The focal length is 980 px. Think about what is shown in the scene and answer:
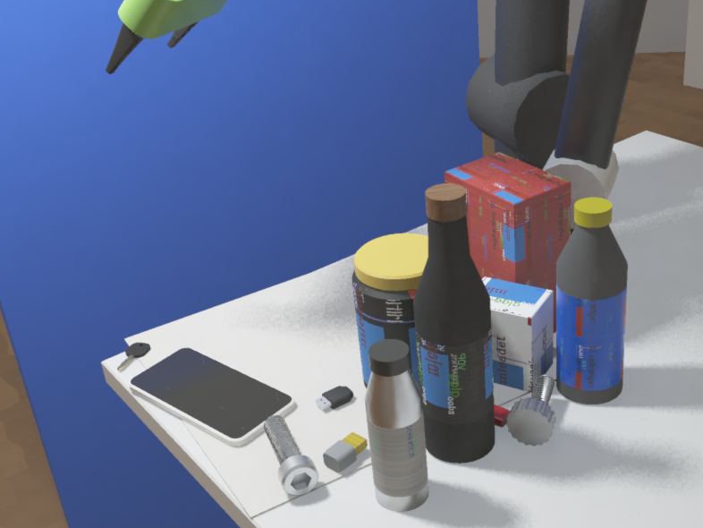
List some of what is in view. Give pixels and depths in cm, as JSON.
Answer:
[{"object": "box", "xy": [520, 333], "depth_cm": 85.6}, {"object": "bottle", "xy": [395, 429], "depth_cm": 72.9}, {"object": "bolt", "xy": [290, 458], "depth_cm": 78.6}, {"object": "key", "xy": [135, 353], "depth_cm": 99.8}]

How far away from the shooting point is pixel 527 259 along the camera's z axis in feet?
2.958

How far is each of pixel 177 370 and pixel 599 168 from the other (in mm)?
450

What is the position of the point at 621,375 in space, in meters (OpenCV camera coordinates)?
(0.235, 0.097, 0.858)

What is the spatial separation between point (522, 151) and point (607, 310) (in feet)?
1.013

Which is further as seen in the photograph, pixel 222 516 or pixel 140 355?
pixel 222 516

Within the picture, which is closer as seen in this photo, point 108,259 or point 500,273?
point 500,273

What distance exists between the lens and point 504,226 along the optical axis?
889 millimetres

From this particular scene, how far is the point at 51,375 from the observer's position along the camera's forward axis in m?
1.381

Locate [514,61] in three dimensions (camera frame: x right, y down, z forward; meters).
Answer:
(0.176, -0.219, 1.064)

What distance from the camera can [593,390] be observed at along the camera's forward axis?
0.851m

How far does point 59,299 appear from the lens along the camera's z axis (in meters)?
1.348

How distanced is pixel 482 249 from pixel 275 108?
0.605m

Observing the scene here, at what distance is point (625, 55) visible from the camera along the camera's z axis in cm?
88.0

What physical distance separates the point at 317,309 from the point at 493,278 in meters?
0.220

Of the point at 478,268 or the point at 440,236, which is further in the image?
the point at 478,268

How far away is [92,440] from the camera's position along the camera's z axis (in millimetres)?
1459

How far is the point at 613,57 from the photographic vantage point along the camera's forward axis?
878 millimetres
